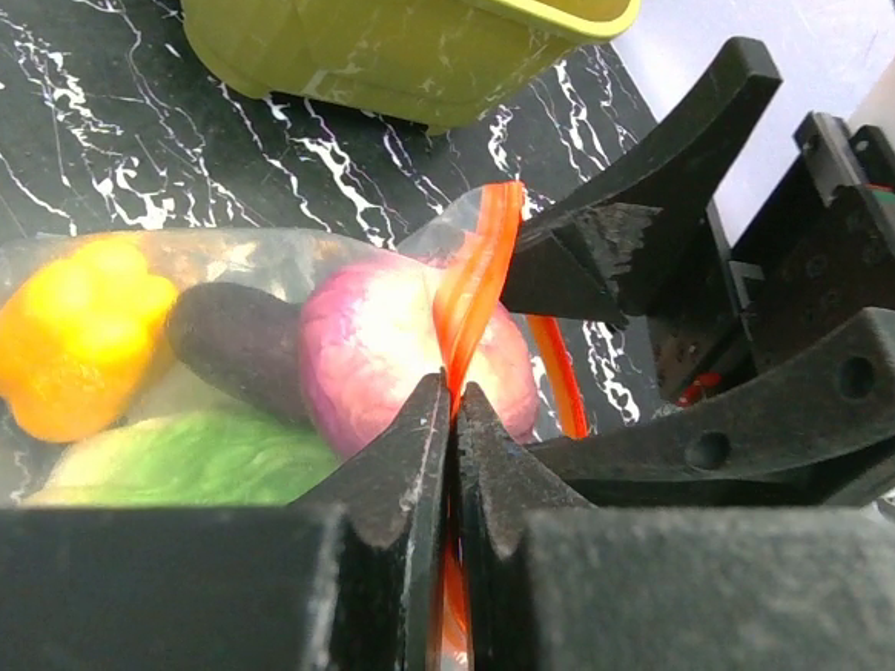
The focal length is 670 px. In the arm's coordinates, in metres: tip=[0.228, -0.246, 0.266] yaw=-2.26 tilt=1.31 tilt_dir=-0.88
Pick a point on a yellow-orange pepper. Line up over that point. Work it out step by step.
Yellow-orange pepper: pixel (72, 333)
Where the gripper would land: (171, 491)
Gap right in the image ≈ -0.066 m
Gap up in the image ≈ 0.048 m
Image right, in the arm's axes = (cos(yaw), sin(yaw)) = (cos(-2.26), sin(-2.26)) = (-0.636, -0.772)
Image up, in the arm's axes = (-sin(yaw), cos(yaw)) = (0.772, -0.636)
Move = gap right × image right + gap up × image up = -0.066 × (-0.636, -0.772) + 0.048 × (0.772, -0.636) = (0.079, 0.020) m
Goal = tip + move = (0.228, -0.246) + (0.079, 0.020) = (0.307, -0.226) m
Length of the move = √(0.079² + 0.020²) = 0.081 m
Lined up before the move (within 0.02 m)? 0.081 ≥ 0.02, so no
